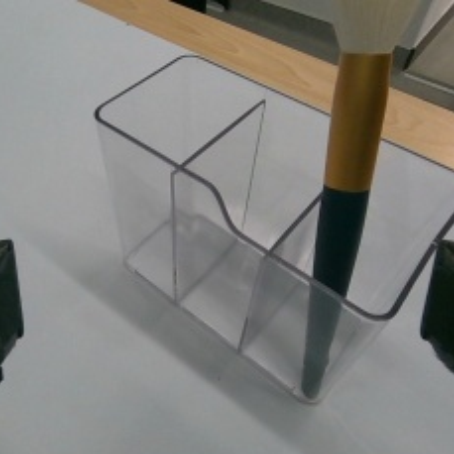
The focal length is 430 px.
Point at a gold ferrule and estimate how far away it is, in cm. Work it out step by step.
Pixel: (363, 84)
Endpoints: (347, 191), (366, 54)
Span in pixels = √((366 - 347)² + (191 - 54)²) = 138 px
True span ≈ 4.5 cm
Distance from the camera = focal length × true span / span in pixels = 430 × 4.5 / 138 = 14.0 cm
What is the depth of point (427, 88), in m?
1.459
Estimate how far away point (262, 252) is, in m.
0.143
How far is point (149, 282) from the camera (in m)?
0.234
